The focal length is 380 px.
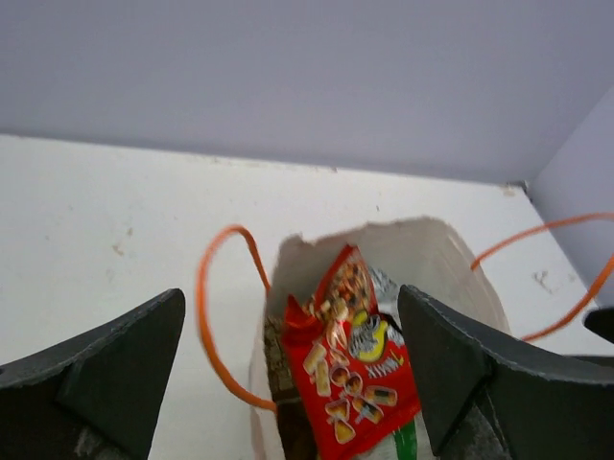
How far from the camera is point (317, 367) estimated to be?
0.781 feet

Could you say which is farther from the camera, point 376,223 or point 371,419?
point 376,223

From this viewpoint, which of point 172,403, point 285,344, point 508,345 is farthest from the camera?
point 172,403

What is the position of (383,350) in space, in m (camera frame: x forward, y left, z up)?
(0.259, -0.049, -0.081)

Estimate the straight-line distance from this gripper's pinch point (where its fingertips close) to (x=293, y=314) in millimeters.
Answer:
119

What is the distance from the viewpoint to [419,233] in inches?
13.01

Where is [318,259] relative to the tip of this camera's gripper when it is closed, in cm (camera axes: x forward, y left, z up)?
(14.7, -1.3, 0.4)

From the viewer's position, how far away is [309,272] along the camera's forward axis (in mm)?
293

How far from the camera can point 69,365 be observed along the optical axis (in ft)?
0.256

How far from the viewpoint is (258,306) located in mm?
518

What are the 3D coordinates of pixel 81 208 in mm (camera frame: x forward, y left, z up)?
(567, 355, 38)

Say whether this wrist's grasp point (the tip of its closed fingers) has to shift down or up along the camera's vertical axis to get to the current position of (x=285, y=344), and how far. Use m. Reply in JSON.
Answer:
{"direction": "down", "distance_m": 0.052}

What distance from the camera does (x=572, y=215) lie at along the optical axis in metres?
0.776

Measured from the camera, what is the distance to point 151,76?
0.598 m

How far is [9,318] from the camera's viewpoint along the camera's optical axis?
1.443 ft

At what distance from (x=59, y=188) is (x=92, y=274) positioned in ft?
0.607

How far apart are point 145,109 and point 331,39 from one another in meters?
0.335

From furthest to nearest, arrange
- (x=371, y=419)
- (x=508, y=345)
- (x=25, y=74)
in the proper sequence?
(x=25, y=74), (x=371, y=419), (x=508, y=345)

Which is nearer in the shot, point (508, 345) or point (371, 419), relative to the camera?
point (508, 345)

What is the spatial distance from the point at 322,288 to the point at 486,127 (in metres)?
0.635

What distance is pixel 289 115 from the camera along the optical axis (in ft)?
2.227

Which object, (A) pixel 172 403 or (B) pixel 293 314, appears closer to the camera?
(B) pixel 293 314

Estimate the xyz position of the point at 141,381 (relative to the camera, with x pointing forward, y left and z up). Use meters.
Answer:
(0.108, 0.050, -0.043)

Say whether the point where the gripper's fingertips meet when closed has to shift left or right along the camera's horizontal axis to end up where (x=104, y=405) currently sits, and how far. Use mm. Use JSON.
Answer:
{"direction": "left", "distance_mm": 42}

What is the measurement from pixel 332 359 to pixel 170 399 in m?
0.272

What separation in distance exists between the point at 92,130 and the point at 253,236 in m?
0.356

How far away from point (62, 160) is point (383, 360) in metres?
0.634
